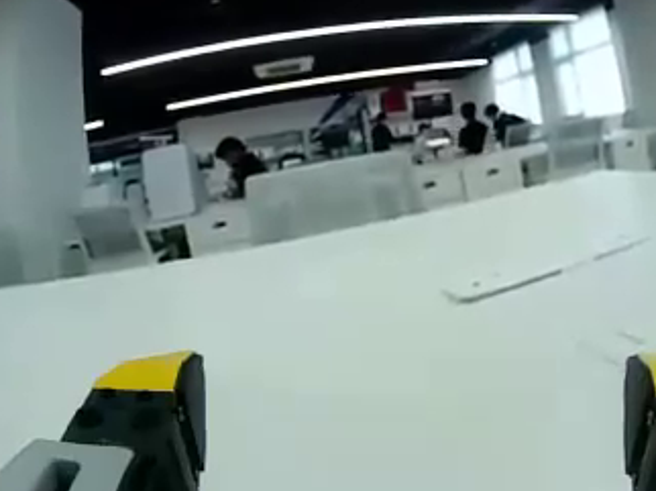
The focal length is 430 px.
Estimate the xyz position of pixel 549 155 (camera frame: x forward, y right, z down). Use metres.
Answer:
(2.728, 1.555, -0.616)

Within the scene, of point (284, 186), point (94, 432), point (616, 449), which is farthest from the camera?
point (284, 186)

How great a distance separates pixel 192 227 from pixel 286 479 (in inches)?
90.46

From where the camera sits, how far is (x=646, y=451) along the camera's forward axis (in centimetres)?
6.6

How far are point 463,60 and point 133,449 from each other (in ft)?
18.616

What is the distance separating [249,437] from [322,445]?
0.205 ft

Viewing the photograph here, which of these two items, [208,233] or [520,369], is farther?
[208,233]

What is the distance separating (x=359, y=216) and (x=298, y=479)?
98.3cm

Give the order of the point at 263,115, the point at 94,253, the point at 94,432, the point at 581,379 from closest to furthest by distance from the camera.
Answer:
the point at 94,432, the point at 581,379, the point at 94,253, the point at 263,115

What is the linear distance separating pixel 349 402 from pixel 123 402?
26.9cm

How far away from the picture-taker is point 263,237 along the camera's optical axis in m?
1.208

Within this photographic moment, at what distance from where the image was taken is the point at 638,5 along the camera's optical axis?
119.20 inches

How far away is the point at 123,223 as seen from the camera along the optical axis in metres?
2.326

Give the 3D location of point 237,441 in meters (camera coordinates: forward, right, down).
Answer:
(0.310, -0.076, 0.153)

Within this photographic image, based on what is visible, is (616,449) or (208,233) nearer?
(616,449)

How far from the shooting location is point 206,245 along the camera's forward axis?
241.6 centimetres

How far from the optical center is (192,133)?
496.8 cm

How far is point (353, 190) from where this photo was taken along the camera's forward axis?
1.198m

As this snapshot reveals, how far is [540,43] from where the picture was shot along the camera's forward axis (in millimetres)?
4663

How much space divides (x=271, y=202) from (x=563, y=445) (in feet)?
3.450

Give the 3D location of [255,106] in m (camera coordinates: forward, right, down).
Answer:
(4.971, -0.907, -1.621)

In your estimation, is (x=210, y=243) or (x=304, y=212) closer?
(x=304, y=212)

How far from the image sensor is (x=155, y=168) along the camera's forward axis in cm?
252.6
